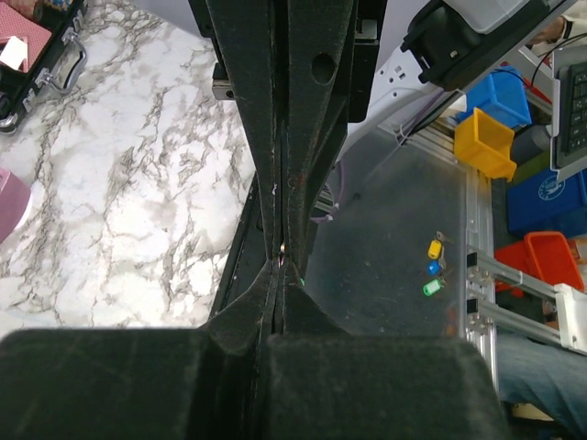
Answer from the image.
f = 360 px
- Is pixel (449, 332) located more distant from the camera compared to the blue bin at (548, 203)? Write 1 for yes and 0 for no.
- 0
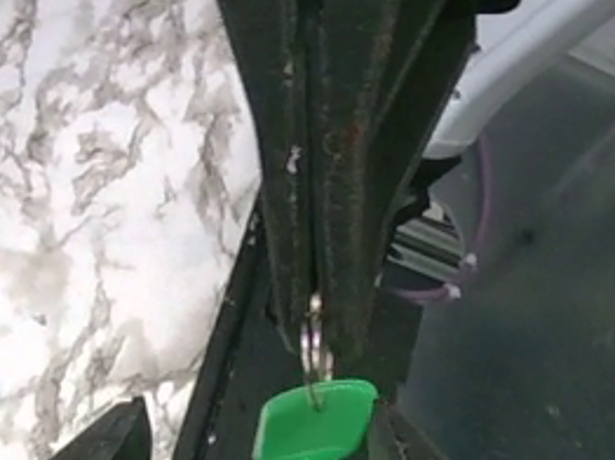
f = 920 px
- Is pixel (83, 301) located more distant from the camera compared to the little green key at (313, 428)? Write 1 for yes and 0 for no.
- 1
